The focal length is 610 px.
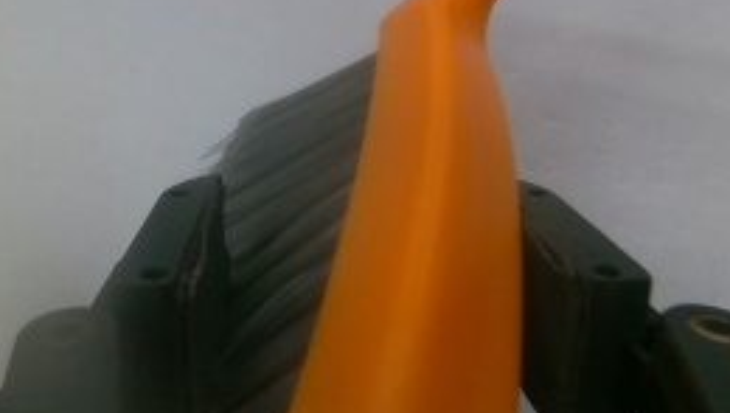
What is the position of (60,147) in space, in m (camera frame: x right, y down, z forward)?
(-0.090, -0.017, 0.171)

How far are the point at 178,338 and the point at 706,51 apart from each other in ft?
0.658

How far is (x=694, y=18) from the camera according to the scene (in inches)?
8.68

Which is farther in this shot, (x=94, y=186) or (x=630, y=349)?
(x=94, y=186)

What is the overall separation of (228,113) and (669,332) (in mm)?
141

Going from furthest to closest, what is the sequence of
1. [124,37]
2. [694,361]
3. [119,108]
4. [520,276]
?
[124,37] → [119,108] → [520,276] → [694,361]

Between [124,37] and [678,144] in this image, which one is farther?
[124,37]

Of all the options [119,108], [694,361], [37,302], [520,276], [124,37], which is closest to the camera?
[694,361]

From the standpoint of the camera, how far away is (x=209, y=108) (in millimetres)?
184

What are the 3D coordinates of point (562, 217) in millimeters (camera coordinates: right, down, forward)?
(28, 1, 90)

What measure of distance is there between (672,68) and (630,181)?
2.19 inches

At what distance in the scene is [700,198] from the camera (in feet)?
0.546

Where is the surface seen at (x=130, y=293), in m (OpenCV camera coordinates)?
(-0.028, 0.010, 0.070)

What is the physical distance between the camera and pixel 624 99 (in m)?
0.191

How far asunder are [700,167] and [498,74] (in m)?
0.062

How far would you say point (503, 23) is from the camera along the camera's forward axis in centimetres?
21.7

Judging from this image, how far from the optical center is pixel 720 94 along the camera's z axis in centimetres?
19.4

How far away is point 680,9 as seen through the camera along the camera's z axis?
0.224 meters

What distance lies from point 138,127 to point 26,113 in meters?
0.038

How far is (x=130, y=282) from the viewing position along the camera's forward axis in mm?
70

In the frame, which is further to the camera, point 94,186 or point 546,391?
point 94,186

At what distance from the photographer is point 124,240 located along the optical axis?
0.492 ft

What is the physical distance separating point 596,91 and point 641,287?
0.438 ft
